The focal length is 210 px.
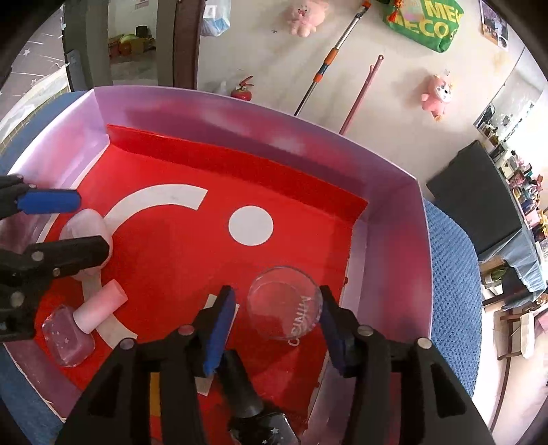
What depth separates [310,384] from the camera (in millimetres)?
110

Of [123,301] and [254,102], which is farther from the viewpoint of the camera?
[254,102]

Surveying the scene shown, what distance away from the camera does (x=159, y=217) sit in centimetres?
14.1

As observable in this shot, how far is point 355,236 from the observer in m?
0.16

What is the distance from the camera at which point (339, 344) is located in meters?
0.07

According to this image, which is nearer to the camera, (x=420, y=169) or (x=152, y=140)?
(x=152, y=140)

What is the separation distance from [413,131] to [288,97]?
0.76m

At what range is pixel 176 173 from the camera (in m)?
0.16

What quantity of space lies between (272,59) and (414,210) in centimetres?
120.0

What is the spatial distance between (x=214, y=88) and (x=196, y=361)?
1501mm

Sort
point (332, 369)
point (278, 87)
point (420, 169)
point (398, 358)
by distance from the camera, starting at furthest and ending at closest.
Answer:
point (420, 169)
point (278, 87)
point (332, 369)
point (398, 358)

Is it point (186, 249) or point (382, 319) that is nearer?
point (382, 319)

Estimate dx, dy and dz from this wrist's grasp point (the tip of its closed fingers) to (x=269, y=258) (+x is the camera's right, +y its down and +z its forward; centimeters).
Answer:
(-0.5, -2.2, 1.4)

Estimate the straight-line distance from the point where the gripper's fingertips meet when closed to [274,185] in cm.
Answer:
8.2

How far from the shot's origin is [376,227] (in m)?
0.15

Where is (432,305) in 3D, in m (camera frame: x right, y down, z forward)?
(0.077, 0.033, 0.077)

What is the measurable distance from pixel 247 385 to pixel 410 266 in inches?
4.48

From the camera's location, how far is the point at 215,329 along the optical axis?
0.08 meters

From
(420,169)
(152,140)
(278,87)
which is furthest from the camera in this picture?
(420,169)

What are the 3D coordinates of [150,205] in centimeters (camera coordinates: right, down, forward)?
(-9.7, -2.5, 14.3)

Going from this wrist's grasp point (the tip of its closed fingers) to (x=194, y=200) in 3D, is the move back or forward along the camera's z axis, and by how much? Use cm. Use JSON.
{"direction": "forward", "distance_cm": 2.3}

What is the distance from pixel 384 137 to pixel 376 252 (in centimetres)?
123.5

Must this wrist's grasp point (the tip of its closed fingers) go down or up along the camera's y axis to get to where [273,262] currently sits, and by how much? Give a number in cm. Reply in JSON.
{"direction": "up", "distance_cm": 1.9}

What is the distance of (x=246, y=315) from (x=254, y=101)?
135.3cm

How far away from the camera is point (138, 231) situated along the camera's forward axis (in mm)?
132

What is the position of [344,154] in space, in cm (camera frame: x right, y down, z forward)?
(4.7, -5.6, 12.8)

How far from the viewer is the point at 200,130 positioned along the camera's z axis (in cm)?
13.9
